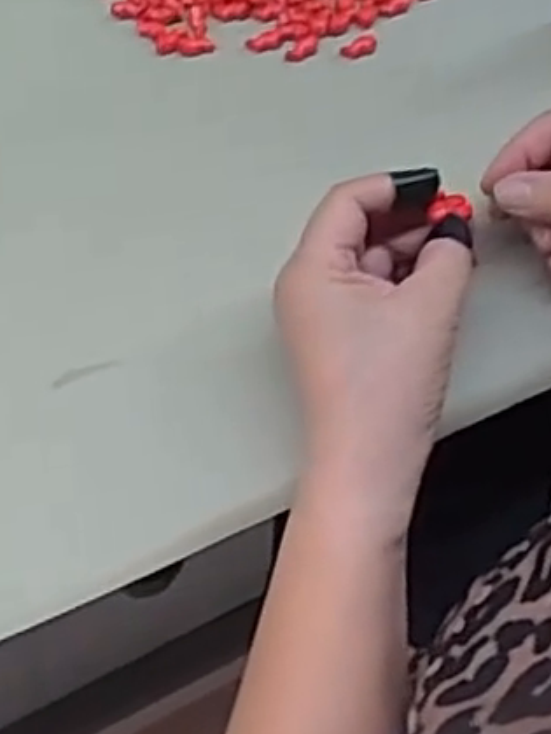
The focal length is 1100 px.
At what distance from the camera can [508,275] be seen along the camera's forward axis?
47.9 centimetres

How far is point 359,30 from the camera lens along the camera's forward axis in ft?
1.775

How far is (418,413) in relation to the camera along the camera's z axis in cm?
39.9

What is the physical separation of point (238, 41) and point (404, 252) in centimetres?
16.6

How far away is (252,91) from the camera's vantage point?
53.9cm

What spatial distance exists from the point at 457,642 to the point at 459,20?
33.6cm

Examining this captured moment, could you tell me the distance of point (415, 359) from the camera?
399 millimetres

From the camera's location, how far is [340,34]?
0.539m

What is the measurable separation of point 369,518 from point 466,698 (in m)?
0.094

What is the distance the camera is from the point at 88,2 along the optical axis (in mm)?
562

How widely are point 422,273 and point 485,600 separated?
0.123m

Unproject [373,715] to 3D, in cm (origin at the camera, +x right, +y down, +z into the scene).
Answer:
(3.2, 11.2, 37.3)

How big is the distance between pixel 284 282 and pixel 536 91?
0.202m

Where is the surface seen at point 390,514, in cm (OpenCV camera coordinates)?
(4.0, 5.1, 39.6)

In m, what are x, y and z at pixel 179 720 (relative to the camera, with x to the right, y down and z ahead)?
(-0.092, 0.336, 1.104)

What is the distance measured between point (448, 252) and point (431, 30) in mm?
185

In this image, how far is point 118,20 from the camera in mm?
553

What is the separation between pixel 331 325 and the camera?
0.402 m
